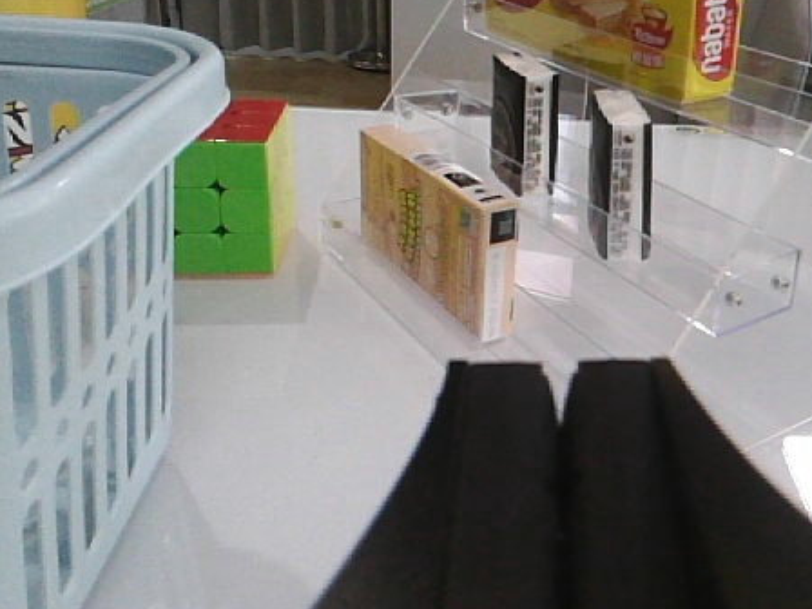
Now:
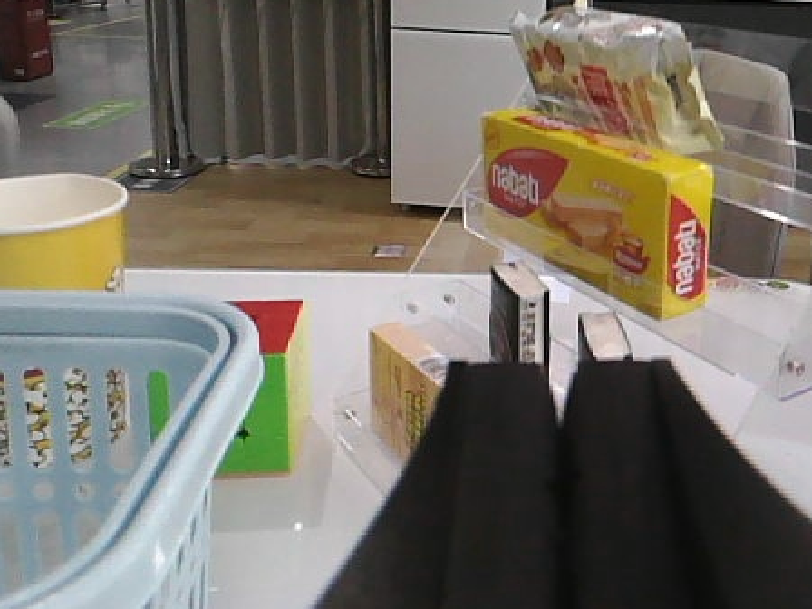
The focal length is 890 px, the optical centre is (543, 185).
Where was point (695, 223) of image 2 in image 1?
out of view
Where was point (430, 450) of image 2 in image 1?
on the gripper
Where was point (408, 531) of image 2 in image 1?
on the gripper
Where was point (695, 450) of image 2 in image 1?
on the gripper
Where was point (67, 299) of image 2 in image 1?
[6, 23]
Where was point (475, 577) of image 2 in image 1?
on the gripper
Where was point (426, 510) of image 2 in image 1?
on the gripper
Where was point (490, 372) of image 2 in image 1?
on the gripper
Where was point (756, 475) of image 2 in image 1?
on the gripper
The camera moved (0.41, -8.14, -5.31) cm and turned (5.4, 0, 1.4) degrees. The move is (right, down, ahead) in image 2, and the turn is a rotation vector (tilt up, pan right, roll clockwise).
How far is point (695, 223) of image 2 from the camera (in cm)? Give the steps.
In image 1: out of view, so can't triangulate
Estimated depth ≈ 52.1 cm
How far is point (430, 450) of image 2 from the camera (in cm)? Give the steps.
In image 1: it moves with the camera, so can't triangulate
Estimated depth ≈ 9.3 cm
